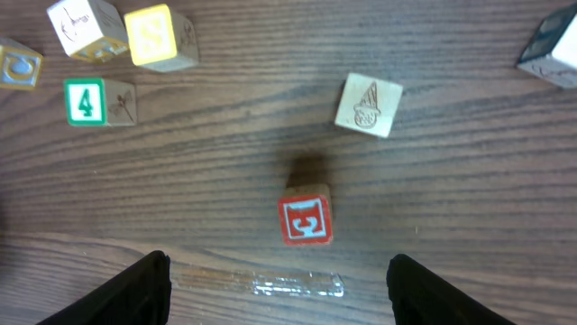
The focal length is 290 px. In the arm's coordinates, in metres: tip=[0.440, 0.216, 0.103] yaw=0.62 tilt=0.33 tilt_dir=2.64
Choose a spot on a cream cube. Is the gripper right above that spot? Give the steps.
Cream cube: at (371, 95)
Going straight down, the gripper lands at: (305, 203)
Error right in the picture ≈ 0.035 m
Error up in the picture ≈ 0.061 m
Picture right, in the arm's axes = (cos(yaw), sin(yaw)) = (cos(0.62), sin(0.62)) = (0.814, 0.581)
Picture up, in the arm's axes = (-sin(yaw), cos(yaw)) = (-0.581, 0.814)
Move = error right × picture right + error up × picture up = 0.035 × (0.814, 0.581) + 0.061 × (-0.581, 0.814) = (-0.007, 0.070) m
Target = tip + move = (0.440, 0.216) + (-0.007, 0.070) = (0.433, 0.286) m
Distance to move = √((-0.007)² + 0.070²) = 0.070 m
Lined up (within 0.02 m)? 0.070 ≥ 0.02, so no
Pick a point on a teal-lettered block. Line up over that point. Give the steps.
Teal-lettered block: at (101, 98)
Going straight down, the gripper lands at: (305, 203)
Error right in the picture ≈ -0.133 m
Error up in the picture ≈ 0.062 m
Picture right, in the arm's axes = (cos(yaw), sin(yaw)) = (cos(0.62), sin(0.62)) = (0.814, 0.581)
Picture up, in the arm's axes = (-sin(yaw), cos(yaw)) = (-0.581, 0.814)
Move = error right × picture right + error up × picture up = -0.133 × (0.814, 0.581) + 0.062 × (-0.581, 0.814) = (-0.144, -0.027) m
Target = tip + move = (0.440, 0.216) + (-0.144, -0.027) = (0.296, 0.189) m
Distance to move = √((-0.144)² + (-0.027)²) = 0.147 m
Lined up to begin with (within 0.02 m)? 0.147 ≥ 0.02, so no
